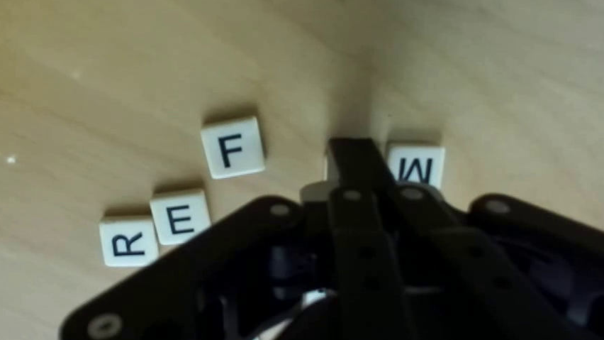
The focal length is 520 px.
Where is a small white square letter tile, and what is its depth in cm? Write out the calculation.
Location: (127, 232)
Edges: (101, 241), (157, 241)
Apparent size = 157 - 101 = 56 px
True size ≈ 1.9 cm
Depth = focal length × true size / apparent size = 520 × 1.9 / 56 = 17.6 cm
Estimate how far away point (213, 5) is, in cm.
15.9
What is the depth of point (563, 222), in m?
0.12
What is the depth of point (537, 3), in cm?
16.0
